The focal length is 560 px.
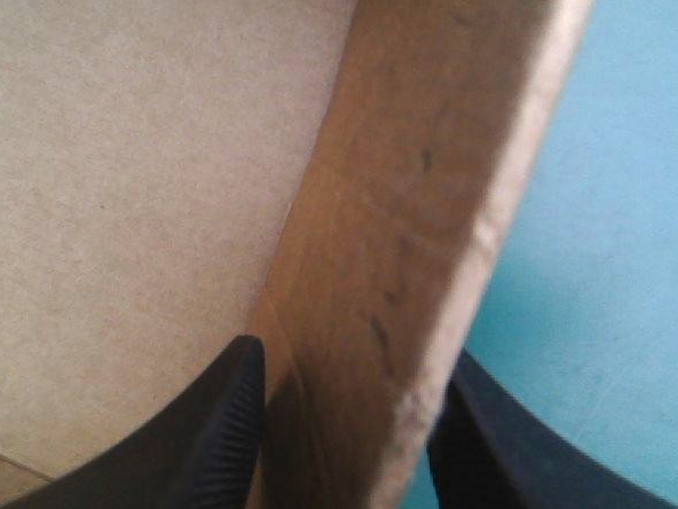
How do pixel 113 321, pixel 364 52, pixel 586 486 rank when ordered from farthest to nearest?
1. pixel 113 321
2. pixel 364 52
3. pixel 586 486

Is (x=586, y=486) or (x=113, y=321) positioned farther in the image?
(x=113, y=321)

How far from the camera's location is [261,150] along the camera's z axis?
0.541 feet

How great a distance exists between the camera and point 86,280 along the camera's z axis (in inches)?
7.05

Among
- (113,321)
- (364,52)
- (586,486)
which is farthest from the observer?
(113,321)

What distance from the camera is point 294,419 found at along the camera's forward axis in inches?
4.48

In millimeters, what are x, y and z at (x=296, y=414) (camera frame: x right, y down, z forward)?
(-8, 31, 114)

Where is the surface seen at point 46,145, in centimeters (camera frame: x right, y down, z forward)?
(-9.0, -3.4, 17.4)

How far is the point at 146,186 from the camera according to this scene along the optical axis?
6.75 inches

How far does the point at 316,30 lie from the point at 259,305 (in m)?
0.081

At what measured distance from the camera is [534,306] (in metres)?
0.161

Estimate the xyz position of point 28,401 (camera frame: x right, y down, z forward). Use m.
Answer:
(-0.101, 0.048, 0.188)

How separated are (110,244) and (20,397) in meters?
0.061

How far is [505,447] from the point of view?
8.0 cm

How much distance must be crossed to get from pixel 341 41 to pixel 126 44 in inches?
2.52

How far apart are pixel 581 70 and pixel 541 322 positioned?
70 millimetres

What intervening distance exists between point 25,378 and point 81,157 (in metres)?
0.075

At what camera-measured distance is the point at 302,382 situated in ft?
0.377

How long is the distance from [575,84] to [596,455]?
103mm

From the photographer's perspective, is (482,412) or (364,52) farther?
(364,52)

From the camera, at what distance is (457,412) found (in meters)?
0.097

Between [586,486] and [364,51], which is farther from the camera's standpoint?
[364,51]

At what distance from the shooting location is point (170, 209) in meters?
0.171
